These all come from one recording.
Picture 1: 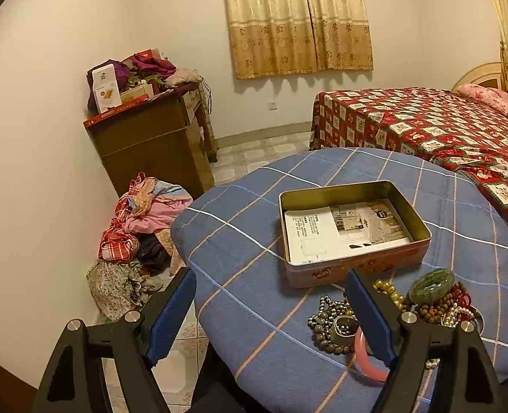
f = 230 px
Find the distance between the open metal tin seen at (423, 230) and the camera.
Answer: 24.6 cm
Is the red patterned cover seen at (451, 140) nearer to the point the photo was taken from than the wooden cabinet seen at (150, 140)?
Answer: yes
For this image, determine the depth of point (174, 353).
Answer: 76.9 cm
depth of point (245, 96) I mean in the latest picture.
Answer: 213.6 cm
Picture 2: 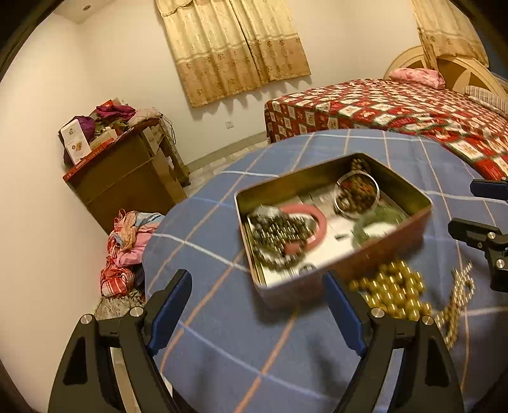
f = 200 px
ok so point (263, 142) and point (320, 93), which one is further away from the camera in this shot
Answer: point (263, 142)
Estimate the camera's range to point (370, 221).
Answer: 20.2 cm
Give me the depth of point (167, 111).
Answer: 174.1 cm
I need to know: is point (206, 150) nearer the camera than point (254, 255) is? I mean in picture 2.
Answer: no
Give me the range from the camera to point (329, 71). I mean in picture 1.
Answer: 202.1 cm
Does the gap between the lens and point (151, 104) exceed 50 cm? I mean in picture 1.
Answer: yes
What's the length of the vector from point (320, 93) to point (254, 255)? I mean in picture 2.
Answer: 124.1 cm
